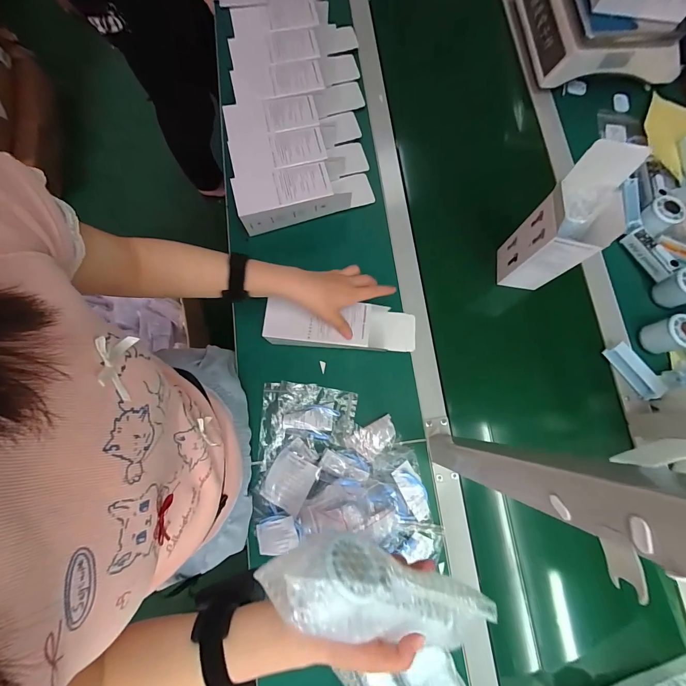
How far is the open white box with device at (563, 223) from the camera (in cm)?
50.2
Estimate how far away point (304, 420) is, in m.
0.538
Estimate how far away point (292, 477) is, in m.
0.508
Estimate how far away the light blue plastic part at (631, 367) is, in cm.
56.8
